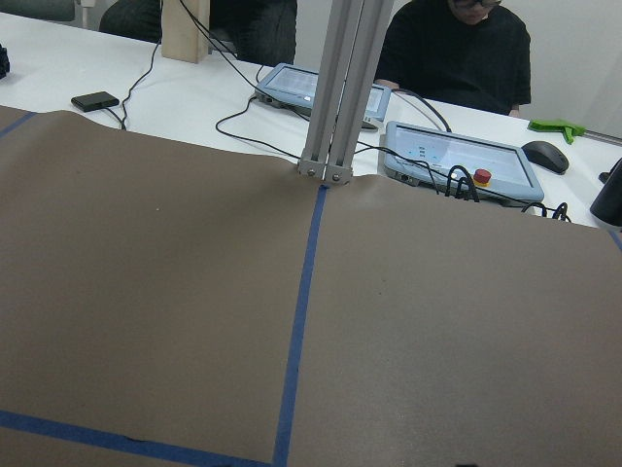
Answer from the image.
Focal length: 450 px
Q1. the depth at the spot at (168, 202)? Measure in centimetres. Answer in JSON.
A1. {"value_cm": 49.9}

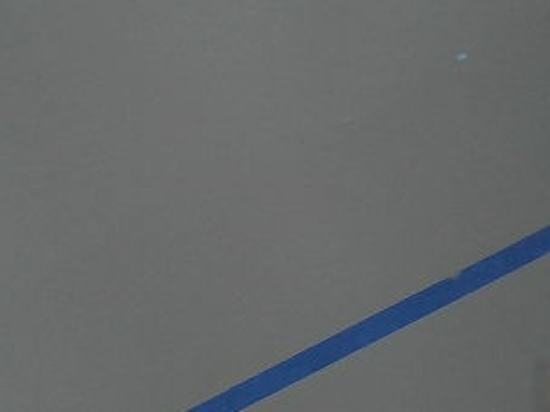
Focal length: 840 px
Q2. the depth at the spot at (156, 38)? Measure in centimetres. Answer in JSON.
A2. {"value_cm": 35.4}

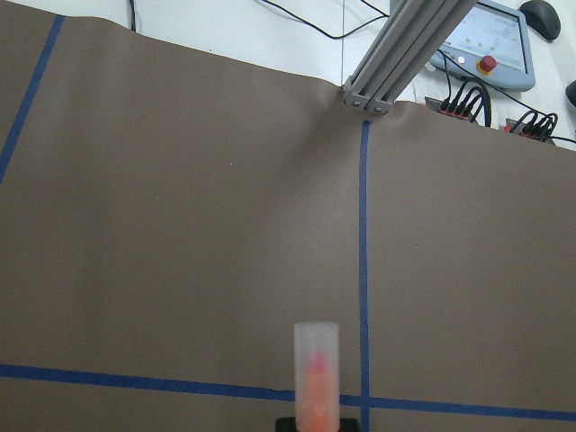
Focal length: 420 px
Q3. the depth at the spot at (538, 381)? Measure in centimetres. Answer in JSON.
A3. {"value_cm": 50.6}

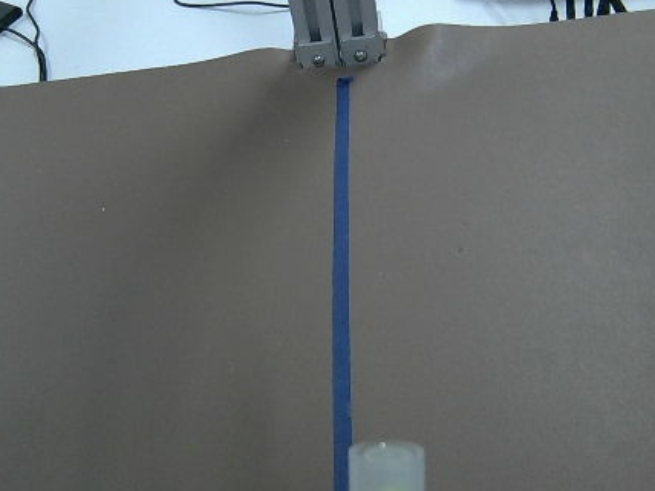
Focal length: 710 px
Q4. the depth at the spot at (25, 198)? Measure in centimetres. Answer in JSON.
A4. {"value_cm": 51.9}

